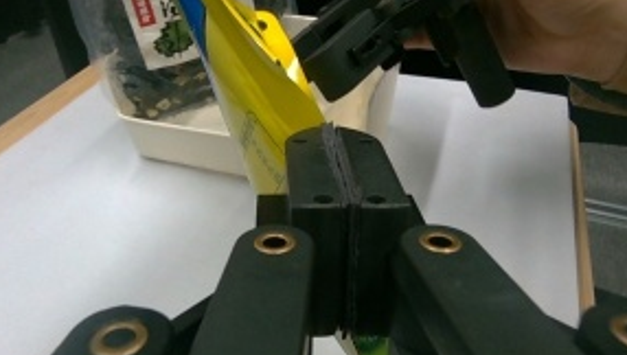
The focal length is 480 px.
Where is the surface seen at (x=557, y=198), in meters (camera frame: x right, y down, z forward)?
(0.194, 0.017, 0.383)

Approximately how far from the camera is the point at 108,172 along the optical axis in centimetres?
42.3

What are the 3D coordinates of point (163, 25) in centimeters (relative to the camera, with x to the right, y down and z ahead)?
(-11.9, -12.0, 37.3)

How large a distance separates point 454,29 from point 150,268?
0.835 ft

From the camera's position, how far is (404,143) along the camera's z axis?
44.4 cm

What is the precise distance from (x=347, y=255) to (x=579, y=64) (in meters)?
0.28

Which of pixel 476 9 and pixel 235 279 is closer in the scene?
pixel 235 279

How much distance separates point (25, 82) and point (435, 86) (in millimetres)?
2042

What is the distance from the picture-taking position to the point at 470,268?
7.0 centimetres

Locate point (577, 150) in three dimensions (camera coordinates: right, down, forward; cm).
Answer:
(24.1, -2.5, 44.3)

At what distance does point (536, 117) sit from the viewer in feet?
1.55

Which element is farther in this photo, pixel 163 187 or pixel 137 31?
pixel 163 187

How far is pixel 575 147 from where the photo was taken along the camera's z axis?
44.1 centimetres

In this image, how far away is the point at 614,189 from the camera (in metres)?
1.46

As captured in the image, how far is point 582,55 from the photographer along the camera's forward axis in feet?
0.98

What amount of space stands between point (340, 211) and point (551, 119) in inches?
17.81

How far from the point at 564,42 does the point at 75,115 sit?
1.504 feet

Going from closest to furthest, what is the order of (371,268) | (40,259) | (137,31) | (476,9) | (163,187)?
1. (371,268)
2. (476,9)
3. (40,259)
4. (137,31)
5. (163,187)

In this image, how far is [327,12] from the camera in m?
0.27

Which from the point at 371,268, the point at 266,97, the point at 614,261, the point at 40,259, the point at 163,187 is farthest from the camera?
the point at 614,261

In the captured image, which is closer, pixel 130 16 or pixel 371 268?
pixel 371 268

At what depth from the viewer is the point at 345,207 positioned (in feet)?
0.28

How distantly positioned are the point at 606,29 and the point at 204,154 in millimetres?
291
